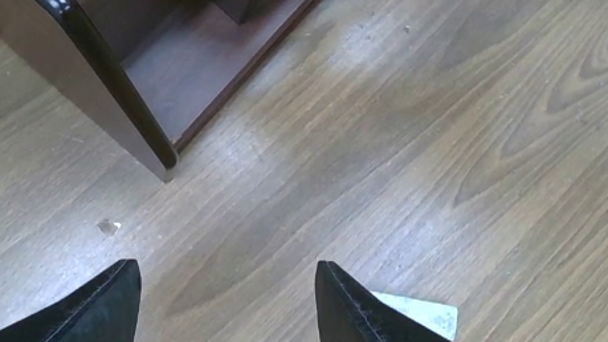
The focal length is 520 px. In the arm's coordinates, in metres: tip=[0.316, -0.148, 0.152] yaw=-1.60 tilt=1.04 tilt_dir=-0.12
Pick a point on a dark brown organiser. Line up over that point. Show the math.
Dark brown organiser: at (149, 36)
Spot straight below the gripper: (200, 281)
Gap right in the picture ≈ -0.027 m
Gap up in the picture ≈ 0.112 m
Picture right, in the arm's axes = (cos(yaw), sin(yaw)) = (cos(-1.60), sin(-1.60)) = (-0.029, -1.000)
Picture up, in the arm's axes = (-sin(yaw), cos(yaw)) = (1.000, -0.029)
Move = gap right × picture right + gap up × picture up = -0.027 × (-0.029, -1.000) + 0.112 × (1.000, -0.029) = (0.113, 0.024) m
Goal = tip + move = (0.316, -0.148) + (0.113, 0.024) = (0.429, -0.124) m
Length of the move = √(0.113² + 0.024²) = 0.116 m
Lined up before moving (within 0.02 m)? 0.116 ≥ 0.02, so no
